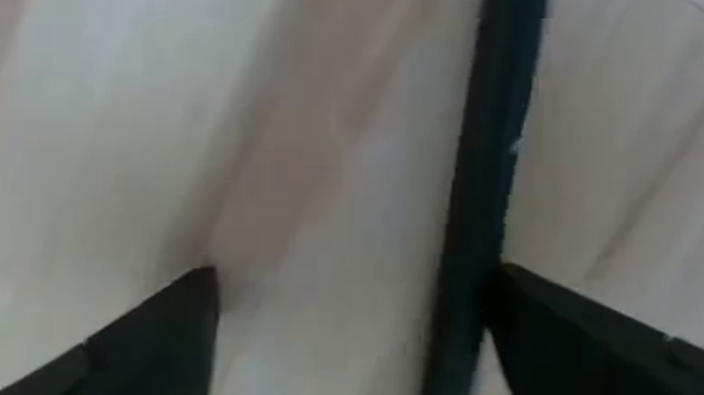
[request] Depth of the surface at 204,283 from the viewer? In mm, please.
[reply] Roughly 88 millimeters.
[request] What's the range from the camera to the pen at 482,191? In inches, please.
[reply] 3.2 inches from the camera.
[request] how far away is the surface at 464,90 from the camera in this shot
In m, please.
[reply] Its depth is about 0.076 meters.
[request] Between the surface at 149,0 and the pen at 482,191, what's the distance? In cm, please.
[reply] About 5.1 centimeters apart.
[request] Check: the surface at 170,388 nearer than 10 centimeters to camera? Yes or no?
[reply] yes
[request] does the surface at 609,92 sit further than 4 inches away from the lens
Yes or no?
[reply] no
